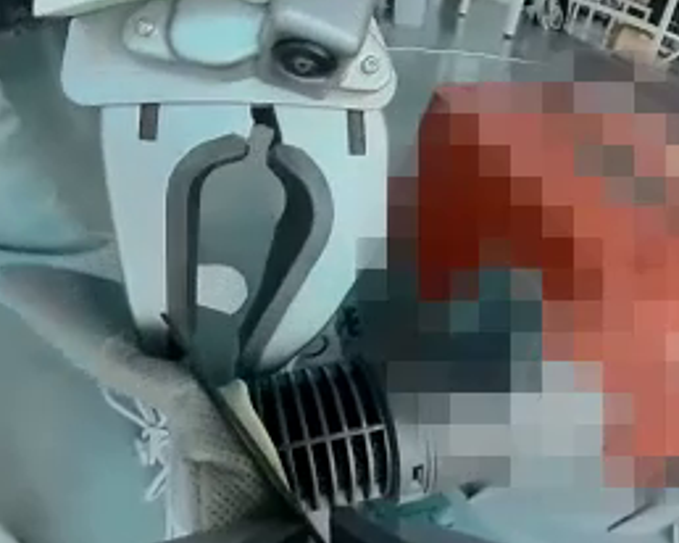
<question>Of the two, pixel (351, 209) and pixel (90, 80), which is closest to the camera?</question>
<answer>Pixel (90, 80).</answer>
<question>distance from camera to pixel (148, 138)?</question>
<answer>11.3cm.</answer>
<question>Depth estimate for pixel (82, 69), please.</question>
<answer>10.0cm.</answer>
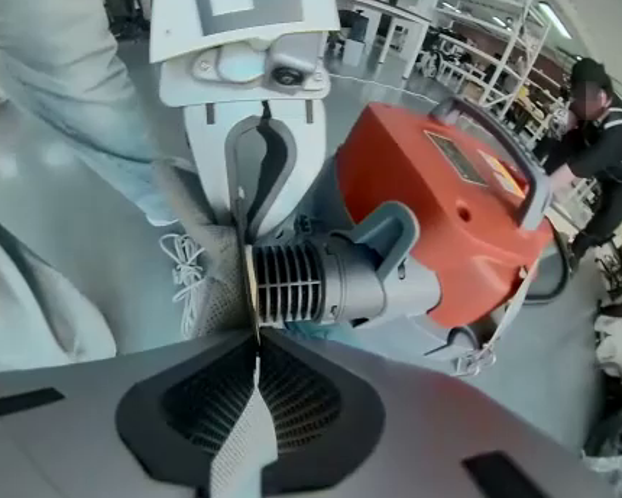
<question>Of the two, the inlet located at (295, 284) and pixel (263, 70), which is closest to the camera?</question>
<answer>Pixel (263, 70).</answer>
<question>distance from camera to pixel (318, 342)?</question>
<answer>9.7cm.</answer>
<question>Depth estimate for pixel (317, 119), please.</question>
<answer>13.1cm.</answer>
